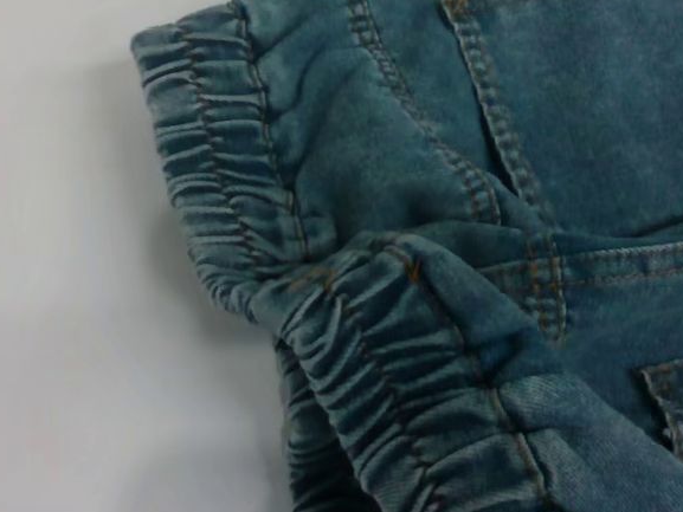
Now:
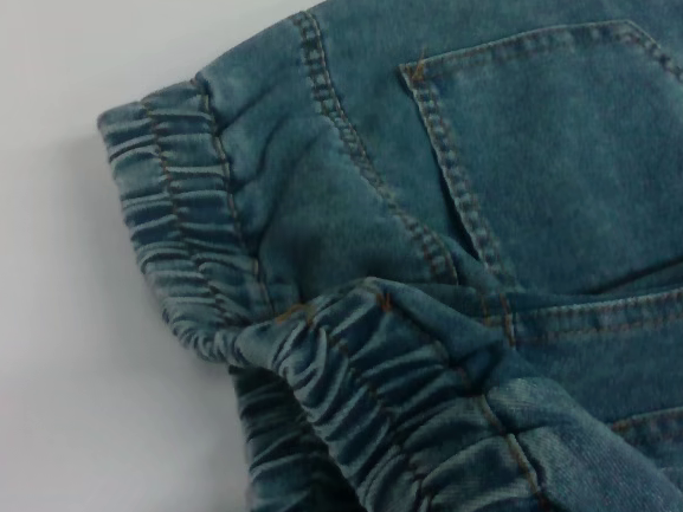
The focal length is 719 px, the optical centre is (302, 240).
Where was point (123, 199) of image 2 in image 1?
[157, 126]
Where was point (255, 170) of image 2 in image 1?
[291, 101]
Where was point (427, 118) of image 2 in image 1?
[468, 54]
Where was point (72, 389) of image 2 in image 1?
[104, 315]
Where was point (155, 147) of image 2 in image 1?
[190, 73]
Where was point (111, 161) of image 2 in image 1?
[145, 86]
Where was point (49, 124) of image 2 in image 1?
[77, 47]
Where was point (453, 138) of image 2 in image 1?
[494, 76]
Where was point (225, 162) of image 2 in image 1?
[261, 91]
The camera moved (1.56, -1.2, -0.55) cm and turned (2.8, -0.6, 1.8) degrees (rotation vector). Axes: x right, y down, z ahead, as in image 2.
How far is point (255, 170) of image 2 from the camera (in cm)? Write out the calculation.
Match in image 1: (291, 101)
Lens distortion: small
With the camera's turn undone = (291, 101) rotated by (-2.8, 0.6, -1.8) degrees = (295, 137)
Parallax in x = 295 - 255 = 40 px
Pixels from centre = 295 - 302 = -7 px
Depth = (focal length · move right - pixels from centre · move ahead) / parallax = (719 · 1.56 - (-7) · (-0.55)) / 40 = (1121.64 - 3.85) / 40 = 1117.79 / 40 = 27.9 cm
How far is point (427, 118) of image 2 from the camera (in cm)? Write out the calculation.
Match in image 1: (468, 54)
Lens distortion: small
With the camera's turn undone = (468, 54) rotated by (-2.8, 0.6, -1.8) degrees = (469, 85)
Parallax in x = 469 - 427 = 42 px
Pixels from centre = 469 - 302 = 167 px
Depth = (focal length · move right - pixels from centre · move ahead) / parallax = (719 · 1.56 - 167 · (-0.55)) / 42 = (1121.64 - (-91.85)) / 42 = 1213.49 / 42 = 28.9 cm
